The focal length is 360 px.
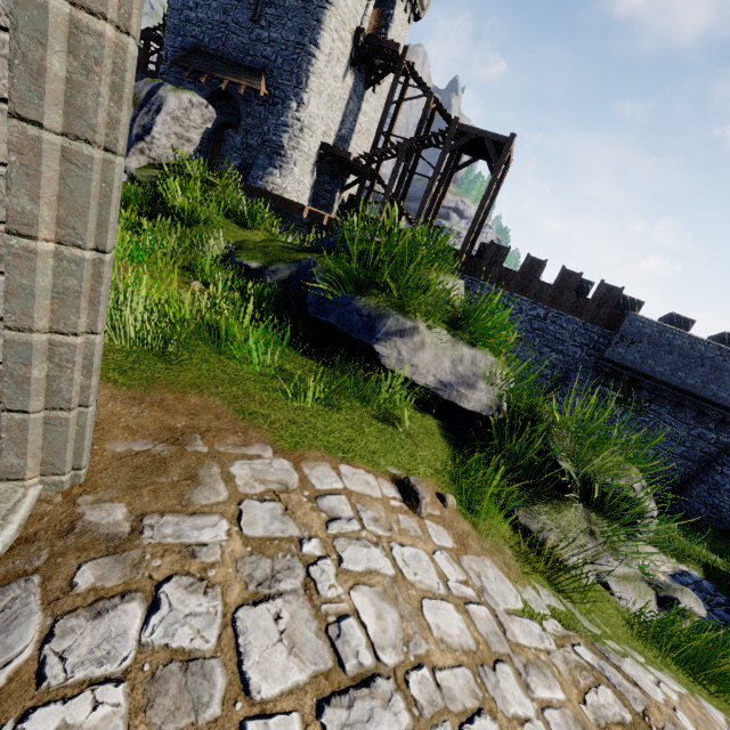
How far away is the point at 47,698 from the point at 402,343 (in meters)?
3.54

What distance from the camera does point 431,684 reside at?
1.56 m

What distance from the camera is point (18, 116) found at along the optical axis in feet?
3.68

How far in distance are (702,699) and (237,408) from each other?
14.2 feet

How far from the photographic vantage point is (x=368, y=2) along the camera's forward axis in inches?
765

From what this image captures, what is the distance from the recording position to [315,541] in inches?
77.1

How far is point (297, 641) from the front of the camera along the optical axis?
1.48 m

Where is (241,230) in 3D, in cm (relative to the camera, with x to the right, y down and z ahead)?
(-302, -327, 891)

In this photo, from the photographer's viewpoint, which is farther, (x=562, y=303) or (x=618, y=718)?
(x=562, y=303)

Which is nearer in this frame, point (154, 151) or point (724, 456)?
point (154, 151)

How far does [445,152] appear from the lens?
19.0 meters

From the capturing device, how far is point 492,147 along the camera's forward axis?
724 inches

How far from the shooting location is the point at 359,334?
13.6 feet

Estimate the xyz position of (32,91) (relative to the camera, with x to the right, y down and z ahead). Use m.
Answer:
(-1.01, -0.83, 1.11)

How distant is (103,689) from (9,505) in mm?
899

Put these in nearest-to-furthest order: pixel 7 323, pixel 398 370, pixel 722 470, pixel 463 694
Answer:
pixel 7 323 → pixel 463 694 → pixel 398 370 → pixel 722 470

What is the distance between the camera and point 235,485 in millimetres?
2113

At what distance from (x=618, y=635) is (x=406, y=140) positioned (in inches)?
872

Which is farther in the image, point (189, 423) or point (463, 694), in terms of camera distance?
point (189, 423)

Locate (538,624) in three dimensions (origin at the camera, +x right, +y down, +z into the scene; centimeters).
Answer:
(121, 180, 253)

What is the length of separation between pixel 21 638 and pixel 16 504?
0.58 m

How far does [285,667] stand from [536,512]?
3.15m

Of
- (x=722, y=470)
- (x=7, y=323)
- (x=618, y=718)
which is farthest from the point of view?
(x=722, y=470)
